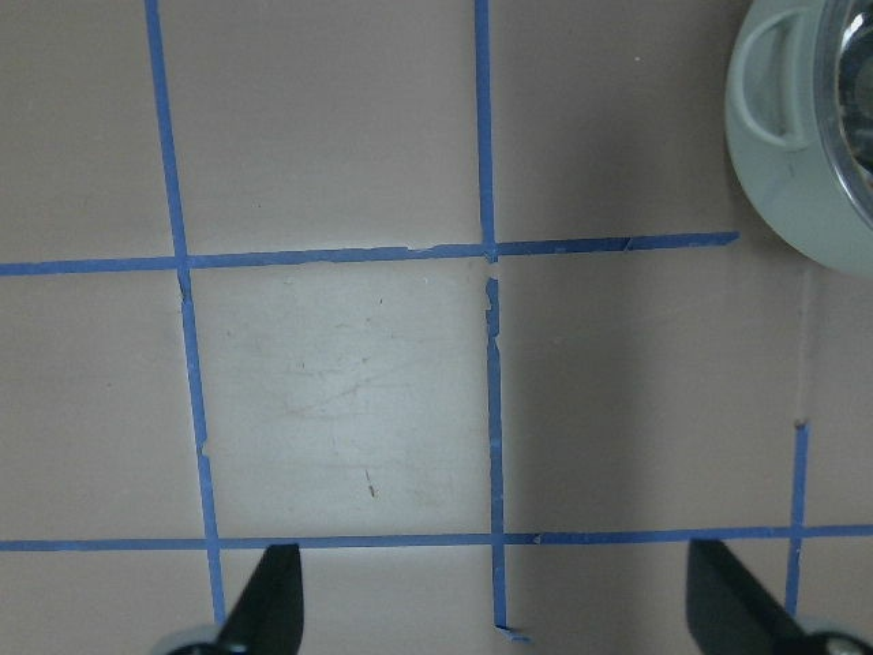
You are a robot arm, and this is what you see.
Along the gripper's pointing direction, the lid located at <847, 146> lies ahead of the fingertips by 7.7 inches.
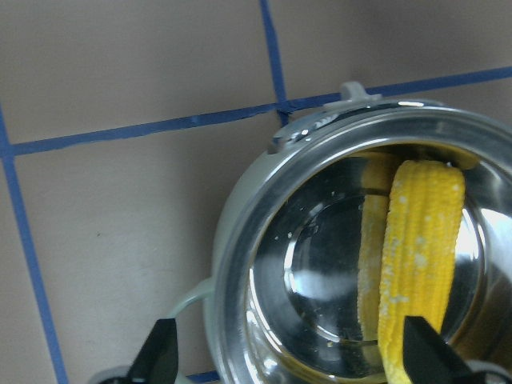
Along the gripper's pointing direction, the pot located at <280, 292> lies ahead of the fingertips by 5.4 inches.
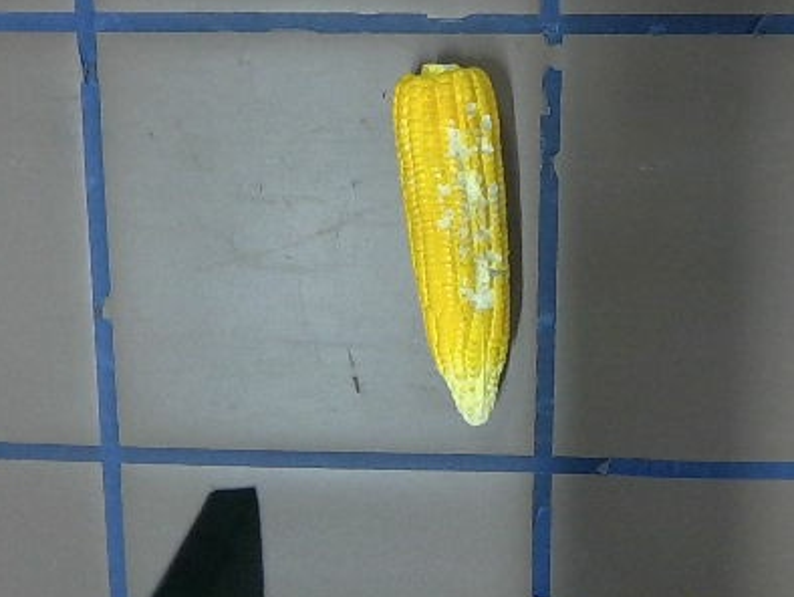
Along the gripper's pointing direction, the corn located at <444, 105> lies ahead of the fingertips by 11.7 inches.
